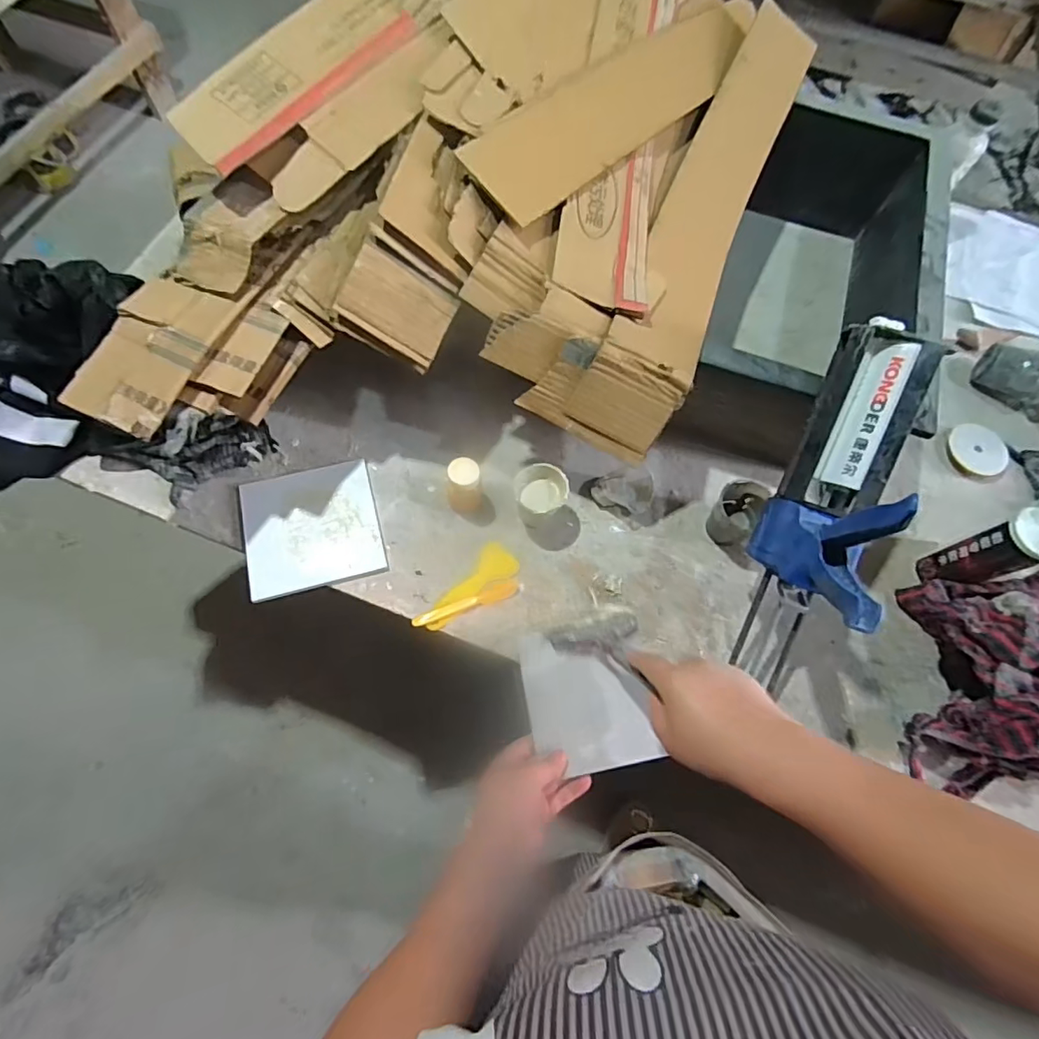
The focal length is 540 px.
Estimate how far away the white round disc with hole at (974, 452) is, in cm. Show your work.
Opposite edges: (946, 452), (1009, 452)
True span ≈ 8.5 cm
Span in the image = 1009 - 946 = 63 px
Distance = focal length * true span / span in the image = 540 * 8.5 / 63 = 72.9 cm
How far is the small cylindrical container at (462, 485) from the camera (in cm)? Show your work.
Opposite edges: (462, 457), (466, 514)
True span ≈ 6.9 cm
Span in the image = sqrt((466 - 462)^2 + (514 - 457)^2) = 57 px
Distance = focal length * true span / span in the image = 540 * 6.9 / 57 = 65.4 cm
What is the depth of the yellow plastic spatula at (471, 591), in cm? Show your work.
Opposite edges: (509, 551), (430, 631)
True span ≈ 13.0 cm
Span in the image = sqrt((509 - 430)^2 + (631 - 551)^2) = 112 px
Distance = focal length * true span / span in the image = 540 * 13.0 / 112 = 62.7 cm
